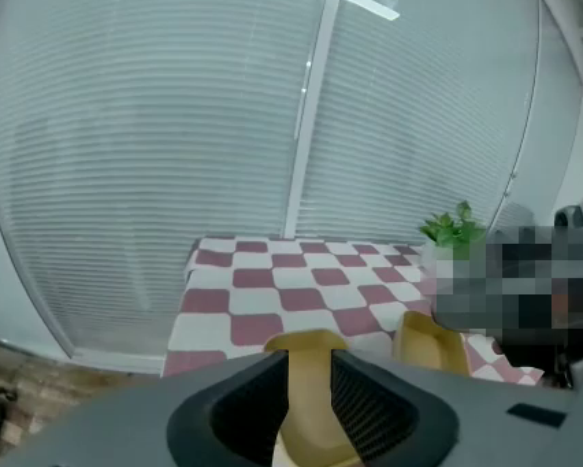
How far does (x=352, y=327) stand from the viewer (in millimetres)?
325

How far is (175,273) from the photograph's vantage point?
0.614 m

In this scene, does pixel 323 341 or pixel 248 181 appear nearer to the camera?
pixel 323 341

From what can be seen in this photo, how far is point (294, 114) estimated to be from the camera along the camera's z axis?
497 millimetres

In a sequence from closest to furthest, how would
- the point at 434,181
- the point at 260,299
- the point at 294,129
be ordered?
1. the point at 260,299
2. the point at 294,129
3. the point at 434,181

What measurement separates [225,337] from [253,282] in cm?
14.1

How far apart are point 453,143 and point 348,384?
868 millimetres

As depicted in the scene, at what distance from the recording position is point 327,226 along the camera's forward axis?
0.659 m

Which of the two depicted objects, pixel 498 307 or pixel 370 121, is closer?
pixel 498 307

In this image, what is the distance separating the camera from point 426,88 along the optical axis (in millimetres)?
507

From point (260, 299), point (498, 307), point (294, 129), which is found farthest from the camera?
point (294, 129)

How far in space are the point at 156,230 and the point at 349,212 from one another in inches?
23.11

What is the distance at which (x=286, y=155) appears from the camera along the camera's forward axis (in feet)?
1.763

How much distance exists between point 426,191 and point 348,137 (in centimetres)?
37.0

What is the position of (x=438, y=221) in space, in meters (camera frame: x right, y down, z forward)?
(0.450, -0.044, 0.544)

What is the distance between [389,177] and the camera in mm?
622

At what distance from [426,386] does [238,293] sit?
0.356 metres

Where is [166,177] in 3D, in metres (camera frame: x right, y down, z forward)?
(-0.326, -0.149, 0.496)

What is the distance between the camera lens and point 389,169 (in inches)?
23.98

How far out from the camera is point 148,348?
2.392 ft

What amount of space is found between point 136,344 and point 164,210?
2.109ft

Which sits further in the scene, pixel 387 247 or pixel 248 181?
pixel 387 247

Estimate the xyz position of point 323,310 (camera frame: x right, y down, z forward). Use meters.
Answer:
(0.058, 0.141, 0.360)
